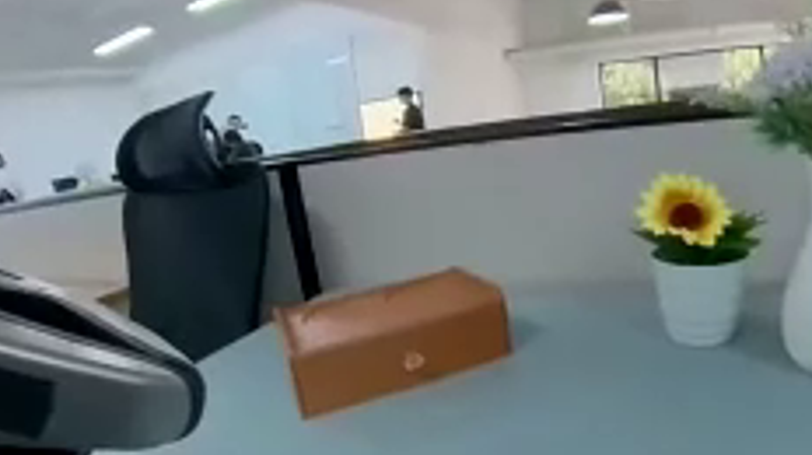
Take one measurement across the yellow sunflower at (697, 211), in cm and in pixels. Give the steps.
Physical size: about 9.3 cm
Opposite edges: (640, 198), (729, 219)
Apparent size = sqrt((729 - 640)^2 + (219 - 198)^2) = 91 px
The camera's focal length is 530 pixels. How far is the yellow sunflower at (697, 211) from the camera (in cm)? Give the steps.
Depth = focal length * physical size / apparent size = 530 * 9.3 / 91 = 54.2 cm
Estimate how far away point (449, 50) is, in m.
5.297
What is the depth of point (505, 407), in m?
0.481
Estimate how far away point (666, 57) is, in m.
5.441
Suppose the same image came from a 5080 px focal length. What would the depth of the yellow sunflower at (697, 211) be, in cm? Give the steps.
Depth = focal length * physical size / apparent size = 5080 * 9.3 / 91 = 519.2 cm
